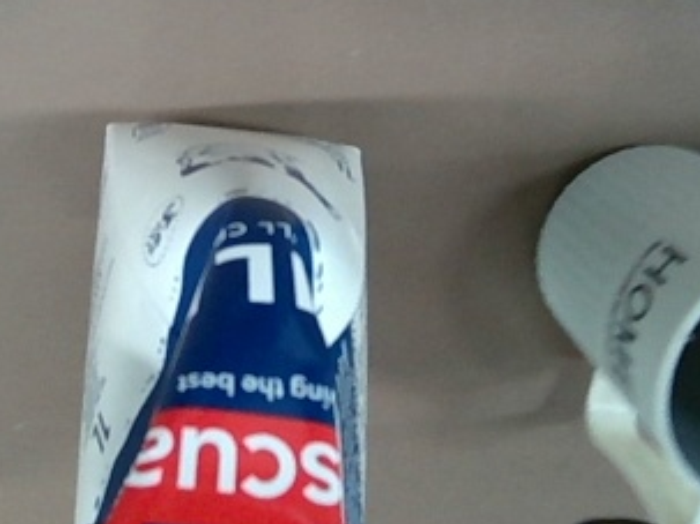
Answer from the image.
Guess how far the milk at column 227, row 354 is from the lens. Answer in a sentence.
The range from the camera to the milk at column 227, row 354 is 13 centimeters.
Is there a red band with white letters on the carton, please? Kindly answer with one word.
Yes
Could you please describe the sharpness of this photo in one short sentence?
The photo is somewhat blurry and grainy, with soft edges on the printed text.
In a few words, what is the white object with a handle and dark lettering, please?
A white mug
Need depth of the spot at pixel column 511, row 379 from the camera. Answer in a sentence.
Relative to the camera, the spot at pixel column 511, row 379 sits at a depth of 34 centimeters.
